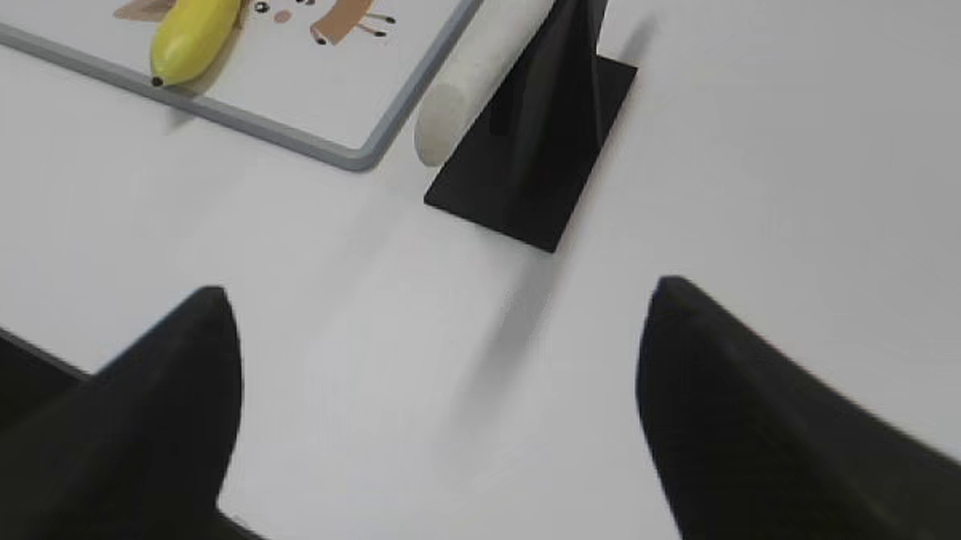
**Measure how far the board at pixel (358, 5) is from the gripper's fingertips.**
roughly 432 mm

